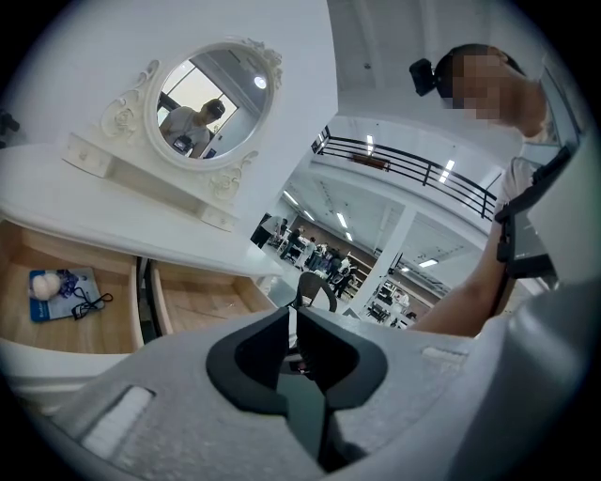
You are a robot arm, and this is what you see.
> Camera-wise, point (x=246, y=181) or point (x=351, y=188), which is closer?
Point (x=246, y=181).
> Camera-wise, point (x=180, y=171) or point (x=322, y=251), which is closer?
Point (x=180, y=171).
> Camera-wise, point (x=262, y=130) or point (x=407, y=149), which is closer?
Point (x=262, y=130).
> depth of point (x=364, y=153)
Around 2.93 m.
